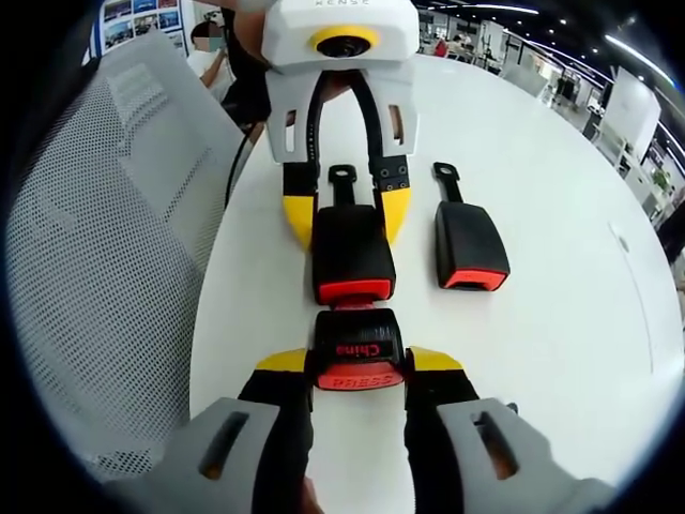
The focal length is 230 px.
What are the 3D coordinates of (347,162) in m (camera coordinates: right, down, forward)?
(-0.002, -0.098, 0.222)

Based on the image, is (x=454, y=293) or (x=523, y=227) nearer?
(x=454, y=293)

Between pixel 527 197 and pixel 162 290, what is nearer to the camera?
pixel 162 290

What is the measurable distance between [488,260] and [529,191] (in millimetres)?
171

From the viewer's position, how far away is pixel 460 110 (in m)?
0.309

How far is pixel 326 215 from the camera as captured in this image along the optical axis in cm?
15.6

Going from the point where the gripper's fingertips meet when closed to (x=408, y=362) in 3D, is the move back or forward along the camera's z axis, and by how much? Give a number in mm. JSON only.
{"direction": "back", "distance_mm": 27}

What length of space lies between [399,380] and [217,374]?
118 mm

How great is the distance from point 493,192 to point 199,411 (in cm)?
32.9

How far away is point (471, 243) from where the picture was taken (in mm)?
139

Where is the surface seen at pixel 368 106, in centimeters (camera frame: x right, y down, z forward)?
(1.2, -9.3, 11.8)

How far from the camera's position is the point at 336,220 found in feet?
0.504

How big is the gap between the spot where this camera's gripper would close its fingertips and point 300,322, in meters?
0.044

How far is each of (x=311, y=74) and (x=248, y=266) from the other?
14.3 centimetres

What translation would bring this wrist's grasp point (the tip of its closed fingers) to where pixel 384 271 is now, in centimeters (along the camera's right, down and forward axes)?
(1.6, -5.3, 0.6)

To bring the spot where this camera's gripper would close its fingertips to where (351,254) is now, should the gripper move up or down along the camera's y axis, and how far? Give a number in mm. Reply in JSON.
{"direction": "up", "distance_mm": 63}

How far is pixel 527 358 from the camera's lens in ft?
0.399

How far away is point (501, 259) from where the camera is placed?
131 mm

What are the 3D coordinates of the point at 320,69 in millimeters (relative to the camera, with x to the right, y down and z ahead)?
(-17, -107, 96)

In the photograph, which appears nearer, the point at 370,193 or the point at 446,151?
the point at 370,193

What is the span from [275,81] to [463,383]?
17.5 cm

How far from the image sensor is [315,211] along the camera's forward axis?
149 millimetres

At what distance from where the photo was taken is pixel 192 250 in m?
0.170

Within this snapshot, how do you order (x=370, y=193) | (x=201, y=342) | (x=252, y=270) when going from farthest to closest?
(x=370, y=193) → (x=252, y=270) → (x=201, y=342)

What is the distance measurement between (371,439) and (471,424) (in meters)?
0.085

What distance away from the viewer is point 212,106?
7.77 inches

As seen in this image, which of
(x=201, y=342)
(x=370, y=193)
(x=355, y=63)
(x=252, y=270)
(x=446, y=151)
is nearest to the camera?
(x=355, y=63)
